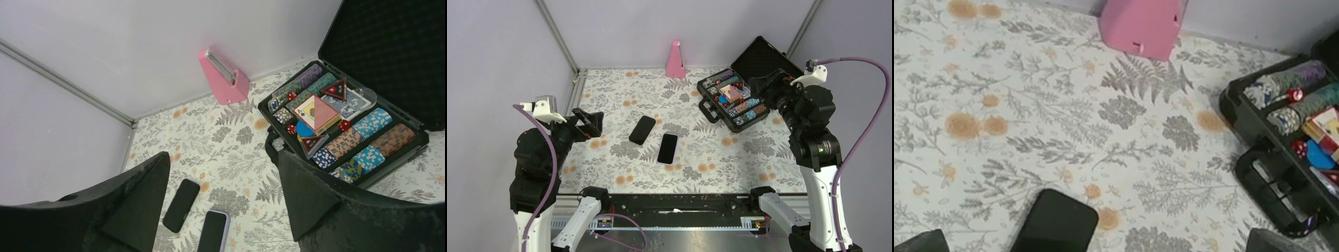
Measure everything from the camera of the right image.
The point at (x=1266, y=121) and the point at (x=1099, y=226): distance?
A. 0.165 meters
B. 0.093 meters
C. 0.294 meters
D. 0.521 meters
C
The point at (x=1075, y=16) and the point at (x=965, y=226): distance?
A. 0.768 meters
B. 2.911 meters
C. 0.395 meters
D. 1.496 meters
C
The point at (x=1027, y=245) and the point at (x=1029, y=149): distance?
A. 0.134 meters
B. 0.062 meters
C. 0.294 meters
A
Find the difference in distance from the camera, the point at (x=1075, y=16) versus the point at (x=965, y=226).
A. 0.480 meters
B. 0.268 meters
B
Depth difference? the point at (x=1266, y=121) vs. the point at (x=1029, y=149).
A. 0.010 meters
B. 0.049 meters
C. 0.022 meters
D. 0.106 meters
D
Along the camera's viewing axis, how much farther is the point at (x=1106, y=119) than the point at (x=1099, y=226)?
A. 0.103 meters
B. 0.183 meters
C. 0.327 meters
D. 0.585 meters
A
Distance from camera to the point at (x=1027, y=245): does it exceed 0.4 meters?
A. Yes
B. No
A
